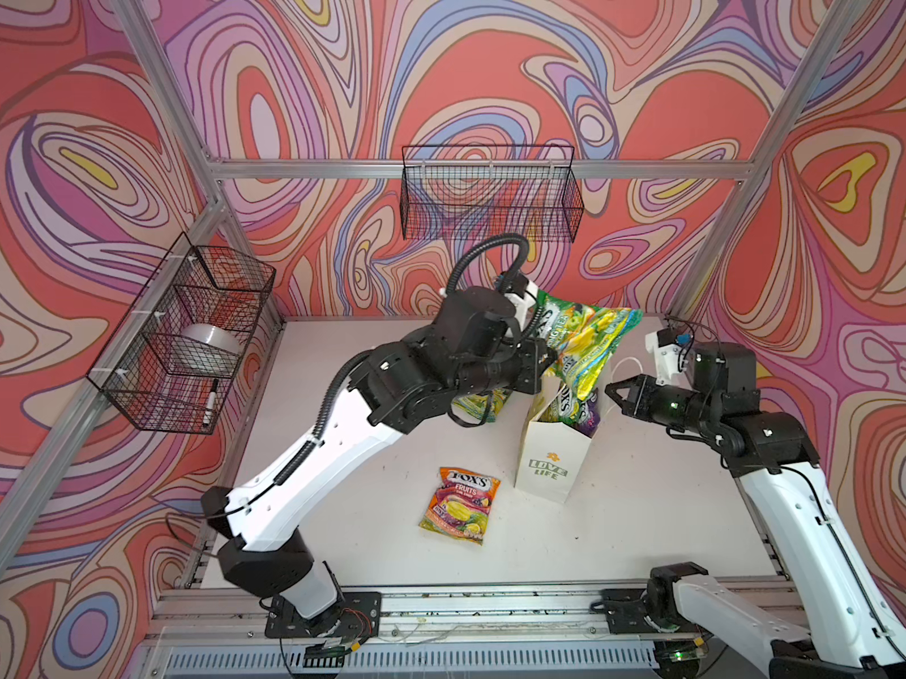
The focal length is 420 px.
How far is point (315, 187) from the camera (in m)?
0.971
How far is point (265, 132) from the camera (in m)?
0.874
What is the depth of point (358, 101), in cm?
84.8
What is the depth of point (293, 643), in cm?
72.0
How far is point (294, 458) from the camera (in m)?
0.391
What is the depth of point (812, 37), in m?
0.758
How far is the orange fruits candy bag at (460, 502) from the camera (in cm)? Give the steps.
True size ≈ 12.6 cm
Edges: (431, 494), (490, 511)
Apparent size = √((490 − 431)² + (511 − 494)²) = 61 px
Distance from the camera = focal length × true size ÷ apparent size = 420 × 12.6 ÷ 61 = 86.8 cm
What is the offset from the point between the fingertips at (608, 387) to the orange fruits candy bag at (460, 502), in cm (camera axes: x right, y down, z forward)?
-25.3, 24.4, 13.4
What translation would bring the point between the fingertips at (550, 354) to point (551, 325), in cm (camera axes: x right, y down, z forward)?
-0.3, -4.0, -2.0
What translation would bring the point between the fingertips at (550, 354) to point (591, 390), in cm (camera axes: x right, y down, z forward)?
3.6, 4.6, -6.8
